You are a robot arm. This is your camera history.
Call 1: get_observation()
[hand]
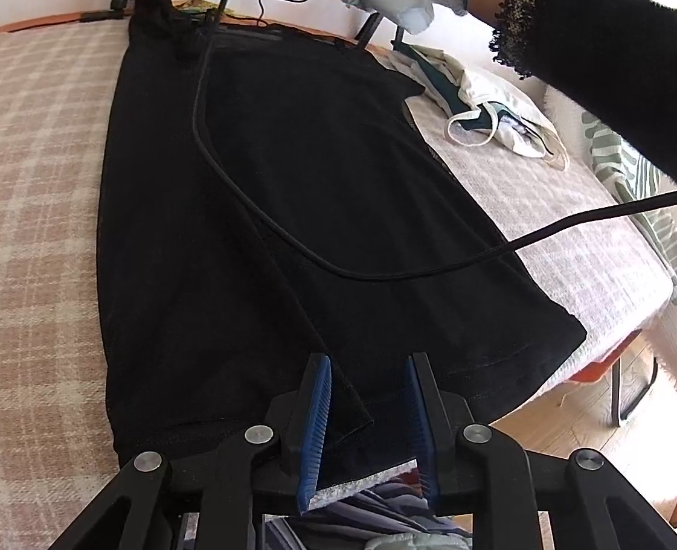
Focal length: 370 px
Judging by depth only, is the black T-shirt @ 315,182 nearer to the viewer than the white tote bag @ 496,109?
yep
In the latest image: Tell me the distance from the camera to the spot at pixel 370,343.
about 7.4 inches
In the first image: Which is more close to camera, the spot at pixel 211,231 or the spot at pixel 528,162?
the spot at pixel 211,231
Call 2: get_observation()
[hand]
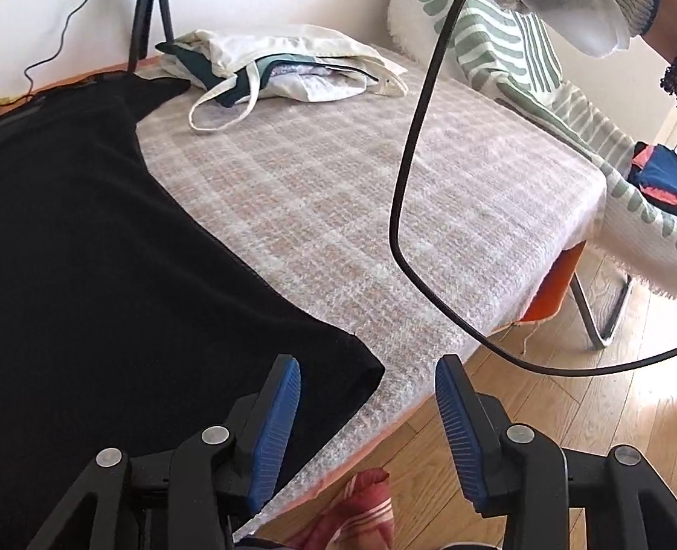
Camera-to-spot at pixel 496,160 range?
about 15.3 inches
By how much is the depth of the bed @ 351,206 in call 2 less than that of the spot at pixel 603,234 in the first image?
7.2 inches
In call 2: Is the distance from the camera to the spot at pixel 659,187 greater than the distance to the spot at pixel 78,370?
yep
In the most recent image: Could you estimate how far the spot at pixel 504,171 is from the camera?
about 14.8 inches
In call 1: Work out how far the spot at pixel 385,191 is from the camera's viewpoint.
about 10.6 inches
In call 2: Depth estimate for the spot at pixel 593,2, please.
about 5.2 inches
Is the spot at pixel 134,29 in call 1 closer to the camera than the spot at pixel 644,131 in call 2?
yep
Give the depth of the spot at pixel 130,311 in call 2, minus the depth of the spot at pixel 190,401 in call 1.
1.4 inches
